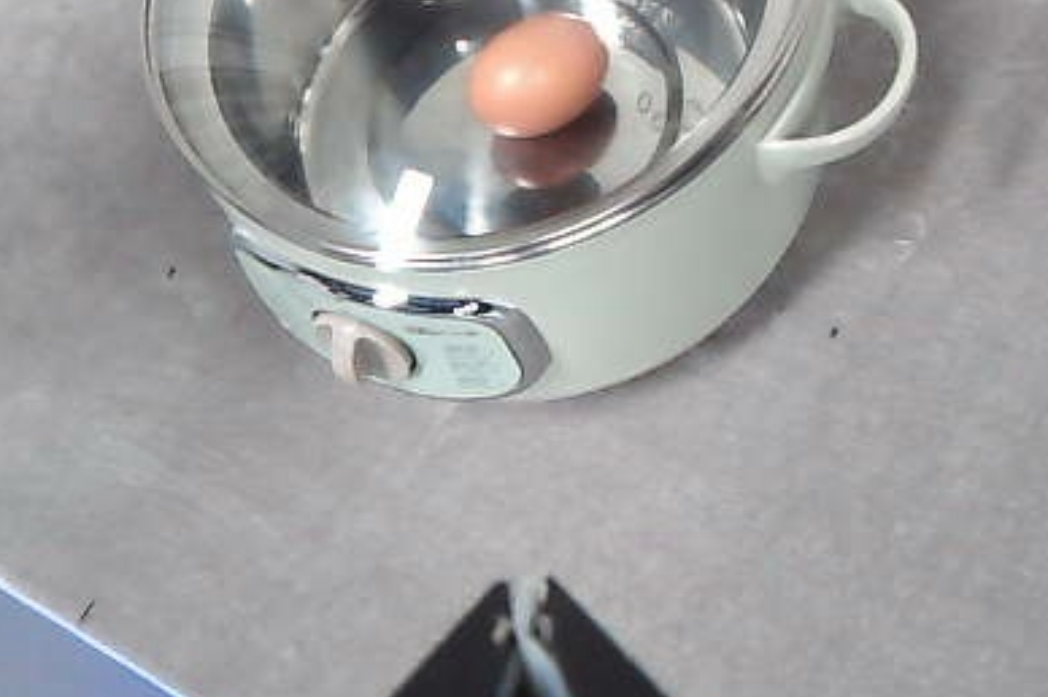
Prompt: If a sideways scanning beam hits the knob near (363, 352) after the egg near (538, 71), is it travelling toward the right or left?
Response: left

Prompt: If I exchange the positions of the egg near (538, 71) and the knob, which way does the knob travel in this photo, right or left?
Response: right

